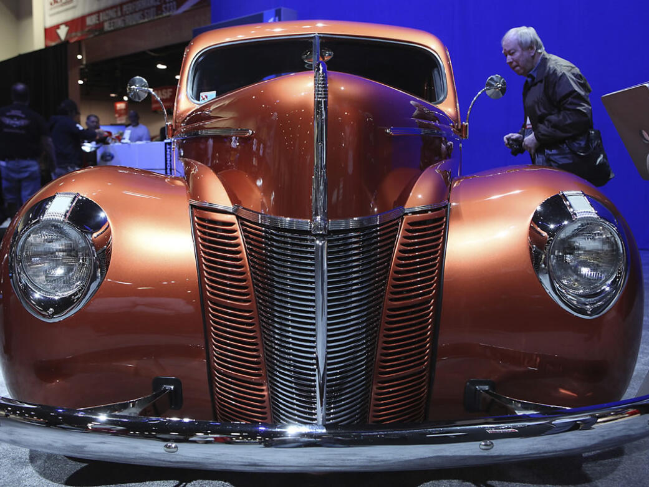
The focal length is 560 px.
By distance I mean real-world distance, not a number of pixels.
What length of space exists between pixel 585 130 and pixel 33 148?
16.8 feet

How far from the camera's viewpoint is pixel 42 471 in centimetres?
166

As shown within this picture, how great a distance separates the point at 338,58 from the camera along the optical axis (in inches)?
101

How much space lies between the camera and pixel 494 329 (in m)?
1.43

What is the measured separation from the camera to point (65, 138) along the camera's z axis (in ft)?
20.5

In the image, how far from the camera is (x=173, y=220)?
149 cm

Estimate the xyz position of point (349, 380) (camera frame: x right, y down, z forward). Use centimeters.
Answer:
(6, 35, 142)

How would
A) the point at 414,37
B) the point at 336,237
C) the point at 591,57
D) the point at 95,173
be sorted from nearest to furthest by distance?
the point at 336,237, the point at 95,173, the point at 414,37, the point at 591,57

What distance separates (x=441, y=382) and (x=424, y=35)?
1.80 metres

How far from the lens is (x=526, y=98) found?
3.07 metres

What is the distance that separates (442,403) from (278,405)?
0.43 meters

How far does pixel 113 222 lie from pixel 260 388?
22.6 inches

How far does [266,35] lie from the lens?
2.54 metres

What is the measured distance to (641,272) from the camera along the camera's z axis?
1.50m

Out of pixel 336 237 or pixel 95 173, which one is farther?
pixel 95 173

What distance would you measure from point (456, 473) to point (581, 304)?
25.2 inches

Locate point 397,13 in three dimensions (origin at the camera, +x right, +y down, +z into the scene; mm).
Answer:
(834, -2631, 6410)

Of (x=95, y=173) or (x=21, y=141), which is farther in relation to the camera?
(x=21, y=141)

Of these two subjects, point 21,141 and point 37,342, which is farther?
point 21,141

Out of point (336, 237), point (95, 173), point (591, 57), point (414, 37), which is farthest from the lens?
point (591, 57)

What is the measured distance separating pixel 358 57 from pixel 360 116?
128 cm

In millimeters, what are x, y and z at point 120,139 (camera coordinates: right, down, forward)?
(-3985, -2022, 10929)

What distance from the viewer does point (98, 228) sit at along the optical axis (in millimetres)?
1424
